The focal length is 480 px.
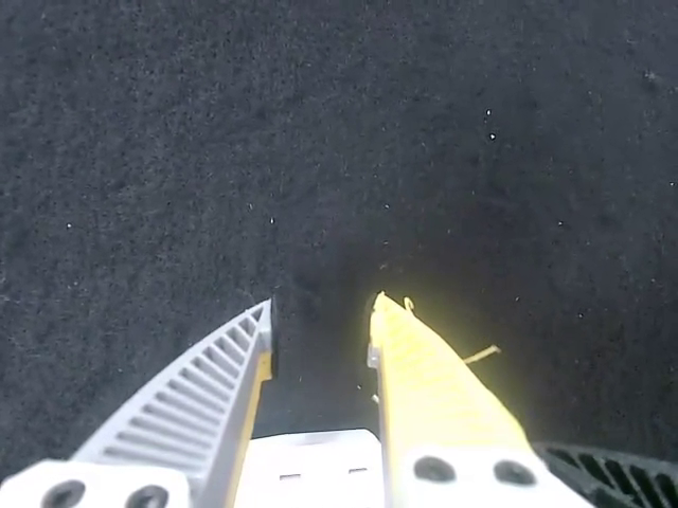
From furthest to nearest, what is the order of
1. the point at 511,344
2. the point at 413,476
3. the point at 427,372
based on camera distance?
the point at 511,344, the point at 427,372, the point at 413,476

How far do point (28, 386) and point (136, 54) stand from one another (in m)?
0.122

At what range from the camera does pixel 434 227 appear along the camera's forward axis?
187mm

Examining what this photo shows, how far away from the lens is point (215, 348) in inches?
4.12

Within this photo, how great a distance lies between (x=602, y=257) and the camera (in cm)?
19.5

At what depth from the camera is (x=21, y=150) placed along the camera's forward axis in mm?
168

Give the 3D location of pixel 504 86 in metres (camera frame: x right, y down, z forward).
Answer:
(0.074, -0.067, 0.201)

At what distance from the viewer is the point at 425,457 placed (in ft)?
0.239

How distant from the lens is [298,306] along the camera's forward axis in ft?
0.572

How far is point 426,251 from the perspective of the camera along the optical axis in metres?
0.185

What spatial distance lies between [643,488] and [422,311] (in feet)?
0.312

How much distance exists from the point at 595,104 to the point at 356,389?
0.513 ft

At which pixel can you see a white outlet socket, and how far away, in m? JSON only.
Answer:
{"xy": [307, 467], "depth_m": 0.152}

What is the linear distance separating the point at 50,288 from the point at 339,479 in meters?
0.114

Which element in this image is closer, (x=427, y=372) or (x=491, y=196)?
(x=427, y=372)

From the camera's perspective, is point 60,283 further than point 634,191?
No

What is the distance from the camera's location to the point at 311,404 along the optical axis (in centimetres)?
17.0

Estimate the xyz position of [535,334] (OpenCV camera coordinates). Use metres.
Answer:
(0.080, 0.034, 0.186)
